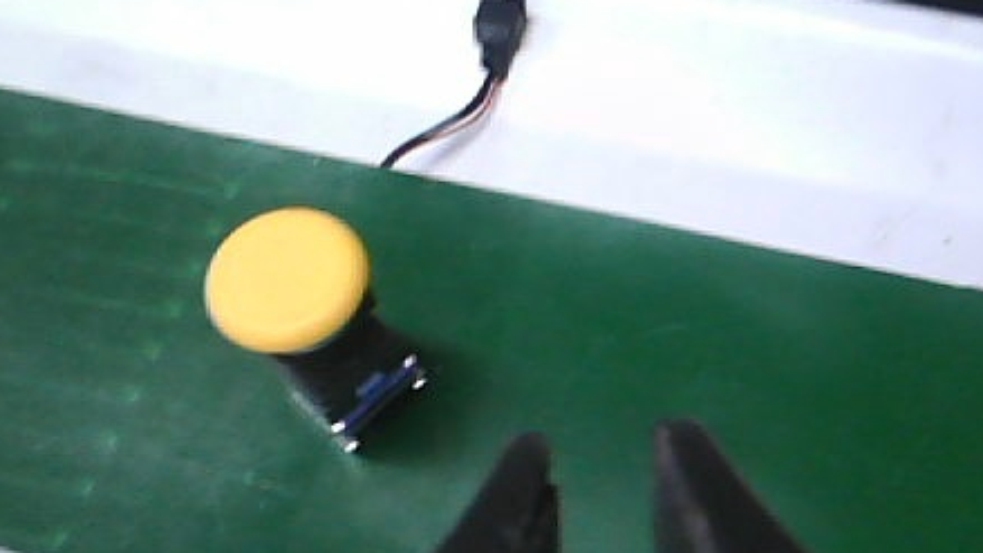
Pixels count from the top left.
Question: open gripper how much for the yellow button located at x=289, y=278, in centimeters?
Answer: 3.8 centimeters

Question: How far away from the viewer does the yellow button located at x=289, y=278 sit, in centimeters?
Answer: 26.0 centimeters

